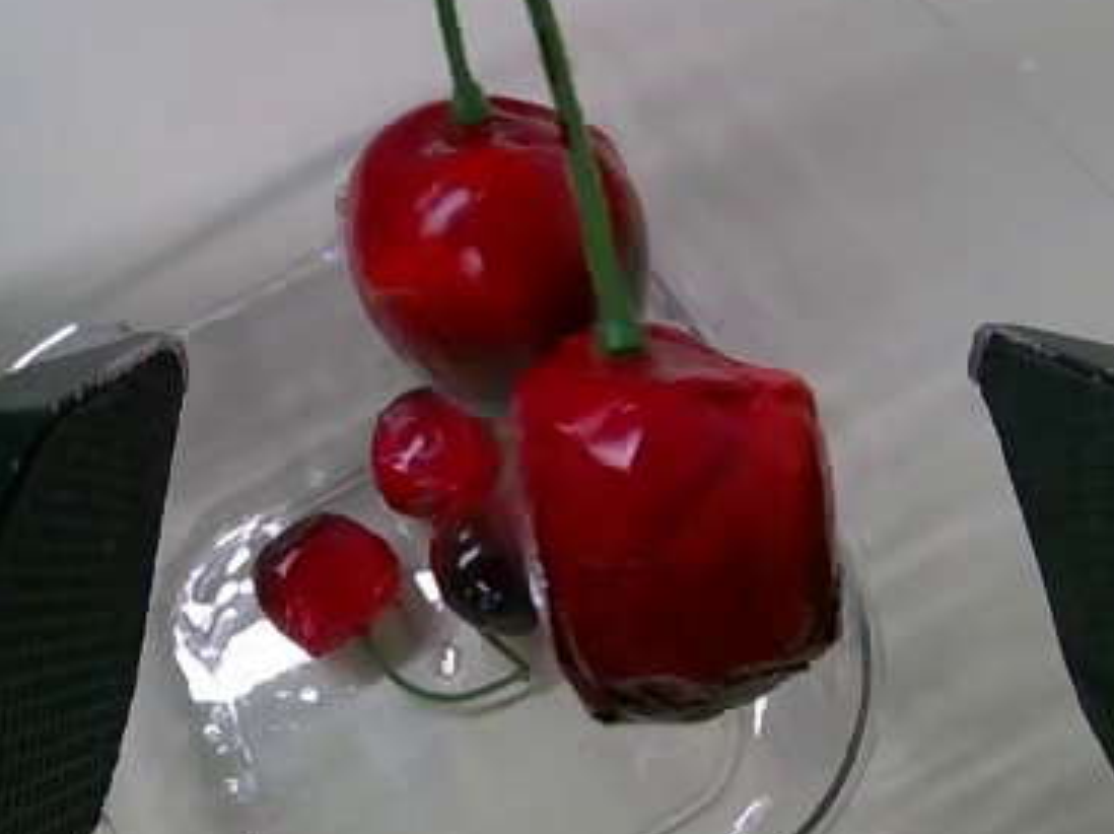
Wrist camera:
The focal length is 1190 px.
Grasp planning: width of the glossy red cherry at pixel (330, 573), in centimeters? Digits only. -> 2.8
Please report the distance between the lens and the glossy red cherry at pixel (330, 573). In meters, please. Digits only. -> 0.258
